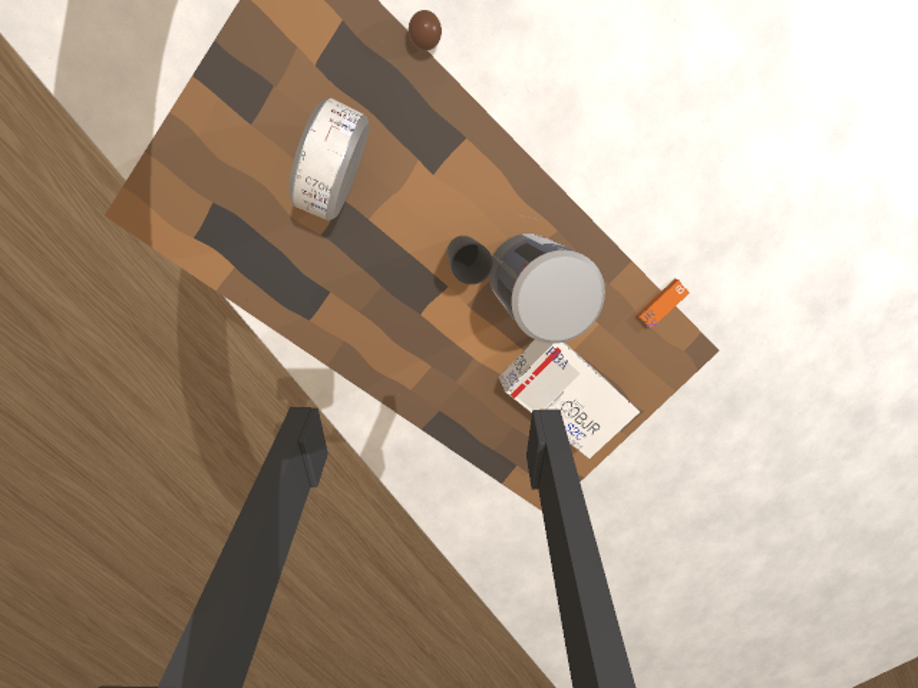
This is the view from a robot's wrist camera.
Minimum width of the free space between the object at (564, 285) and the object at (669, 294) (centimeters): 9.6
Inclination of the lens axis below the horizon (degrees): 68
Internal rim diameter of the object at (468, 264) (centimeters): 3.2
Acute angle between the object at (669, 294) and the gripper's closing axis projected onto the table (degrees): 47
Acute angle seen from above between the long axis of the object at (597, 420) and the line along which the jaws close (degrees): 41
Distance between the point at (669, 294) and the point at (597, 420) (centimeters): 15.0
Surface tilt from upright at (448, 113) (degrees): 90
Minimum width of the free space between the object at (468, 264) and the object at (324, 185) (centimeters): 9.8
